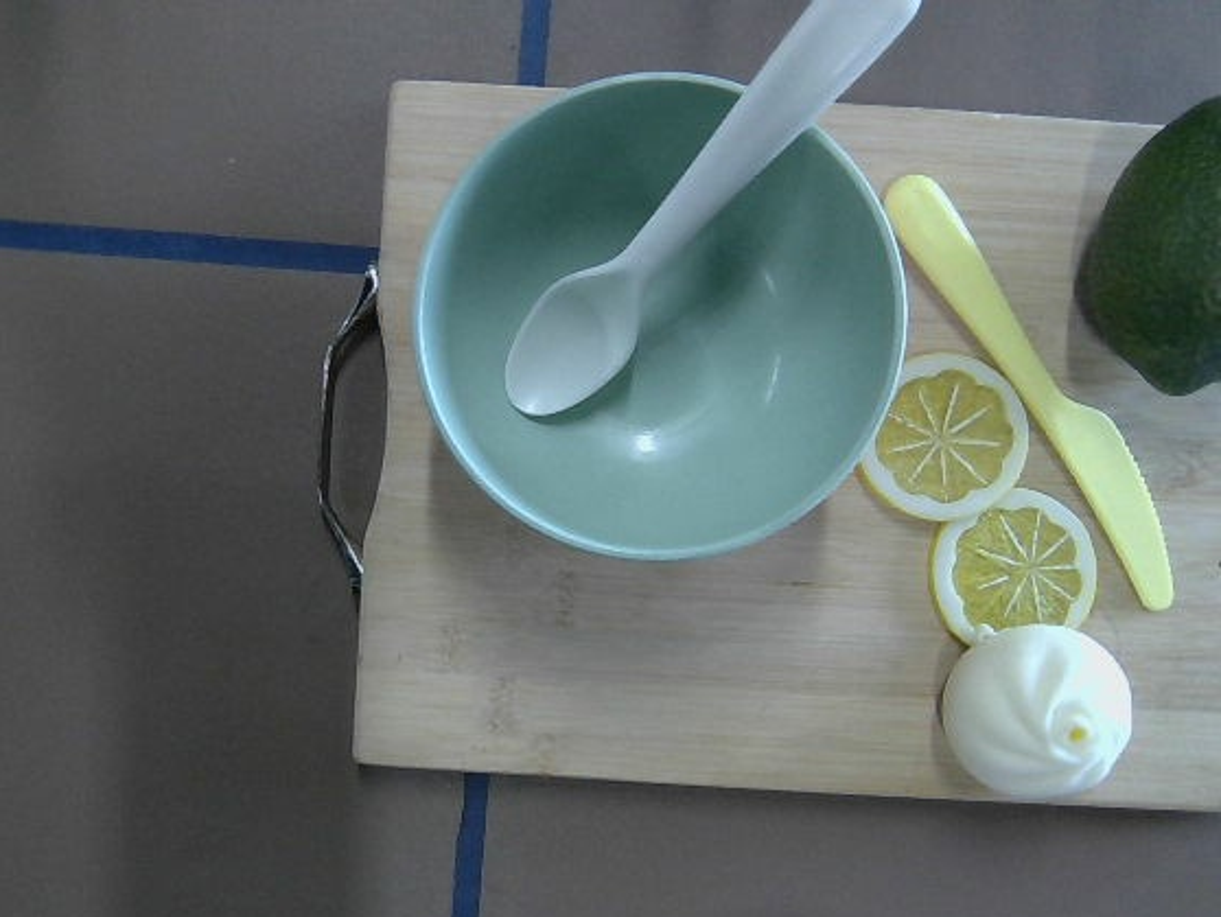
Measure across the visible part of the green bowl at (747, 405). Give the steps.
Real size ~ 13.5 cm
Opposite edges: (446, 201), (871, 436)
Size in the image = sqrt((871 - 446)**2 + (436 - 201)**2) = 486 px
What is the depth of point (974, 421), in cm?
35.3
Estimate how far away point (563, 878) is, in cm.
36.5
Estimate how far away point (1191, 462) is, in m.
0.358
